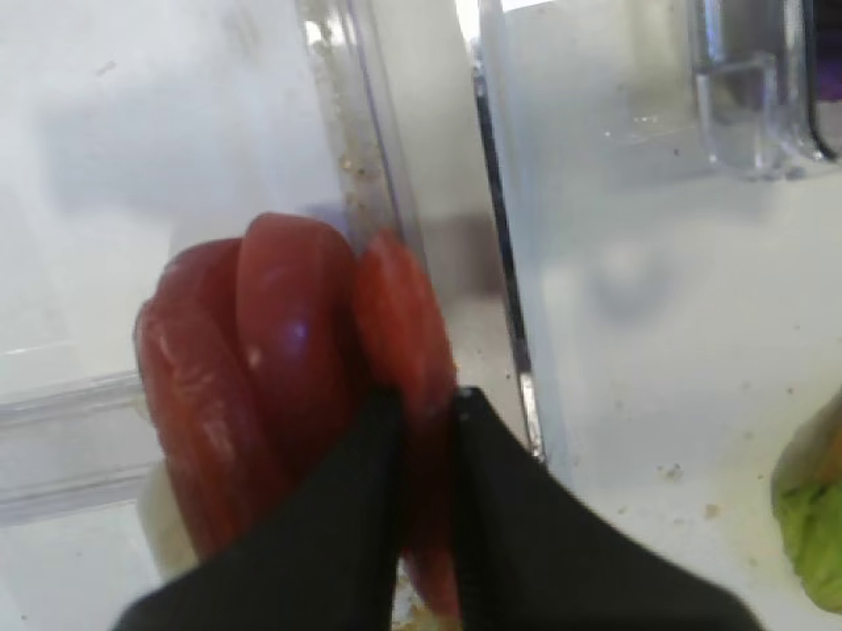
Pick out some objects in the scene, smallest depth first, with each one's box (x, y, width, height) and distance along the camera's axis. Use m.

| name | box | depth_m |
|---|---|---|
| clear plastic container | [688, 0, 151, 179] | 0.104 |
| clear plastic container | [0, 0, 420, 631] | 0.158 |
| clear plastic container | [468, 0, 374, 631] | 0.165 |
| green vegetable | [775, 481, 67, 132] | 0.167 |

